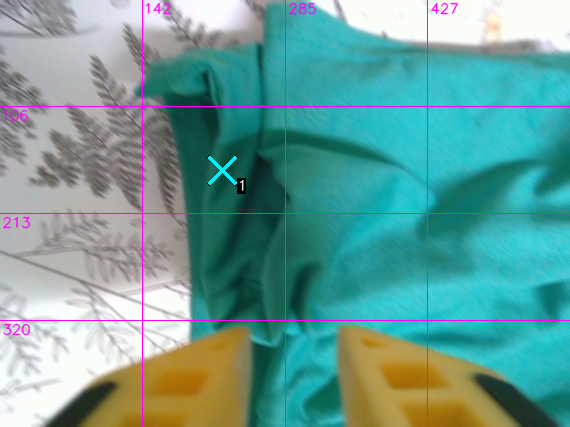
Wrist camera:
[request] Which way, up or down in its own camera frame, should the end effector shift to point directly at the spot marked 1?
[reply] up
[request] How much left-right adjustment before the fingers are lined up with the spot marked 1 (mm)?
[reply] left by 26 millimetres
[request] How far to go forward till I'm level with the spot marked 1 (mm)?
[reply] ~51 millimetres
